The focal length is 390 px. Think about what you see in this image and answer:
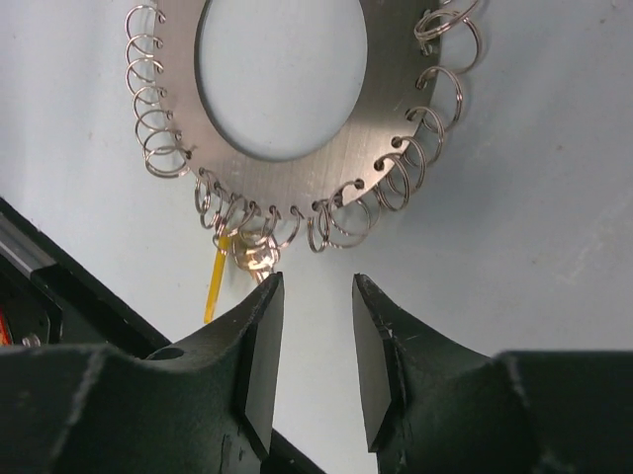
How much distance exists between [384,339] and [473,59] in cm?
10.9

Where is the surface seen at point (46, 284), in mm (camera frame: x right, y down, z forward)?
(-214, 36, 299)

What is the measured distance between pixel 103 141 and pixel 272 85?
0.417ft

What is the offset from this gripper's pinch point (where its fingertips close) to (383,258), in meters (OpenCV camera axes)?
(0.029, -0.008, 0.022)

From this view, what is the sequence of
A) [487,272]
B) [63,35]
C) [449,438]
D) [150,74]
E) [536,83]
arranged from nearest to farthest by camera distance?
[449,438] → [536,83] → [487,272] → [150,74] → [63,35]

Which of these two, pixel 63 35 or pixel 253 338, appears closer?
pixel 253 338

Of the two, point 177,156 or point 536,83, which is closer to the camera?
point 536,83

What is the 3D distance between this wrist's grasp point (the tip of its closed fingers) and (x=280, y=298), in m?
0.02

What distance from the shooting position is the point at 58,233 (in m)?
0.28

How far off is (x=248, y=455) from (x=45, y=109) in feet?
0.89

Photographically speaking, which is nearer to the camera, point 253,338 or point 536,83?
point 253,338

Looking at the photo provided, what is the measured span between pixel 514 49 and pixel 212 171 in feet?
0.48

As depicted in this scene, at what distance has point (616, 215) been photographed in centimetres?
13.0

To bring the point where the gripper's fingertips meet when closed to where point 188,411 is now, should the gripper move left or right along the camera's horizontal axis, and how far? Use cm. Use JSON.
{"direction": "left", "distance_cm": 1.6}

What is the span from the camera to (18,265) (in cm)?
31.1

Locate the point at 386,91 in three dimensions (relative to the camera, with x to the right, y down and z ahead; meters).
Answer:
(0.026, -0.059, 0.152)

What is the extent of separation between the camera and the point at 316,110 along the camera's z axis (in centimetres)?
16.9

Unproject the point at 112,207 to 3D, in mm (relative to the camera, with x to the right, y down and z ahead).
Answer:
(-134, -20, 247)

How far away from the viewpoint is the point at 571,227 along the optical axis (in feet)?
0.45

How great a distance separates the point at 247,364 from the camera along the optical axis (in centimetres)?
7.6

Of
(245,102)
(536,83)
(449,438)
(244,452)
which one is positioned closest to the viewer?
(449,438)

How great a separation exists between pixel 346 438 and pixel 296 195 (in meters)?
0.14

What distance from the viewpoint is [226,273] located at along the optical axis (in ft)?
0.71

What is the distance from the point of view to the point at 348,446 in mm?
212

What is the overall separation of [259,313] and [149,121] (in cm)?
16.0

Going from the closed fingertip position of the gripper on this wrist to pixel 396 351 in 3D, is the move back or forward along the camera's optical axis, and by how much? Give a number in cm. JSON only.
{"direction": "back", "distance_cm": 7.1}

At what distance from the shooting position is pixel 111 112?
226 millimetres
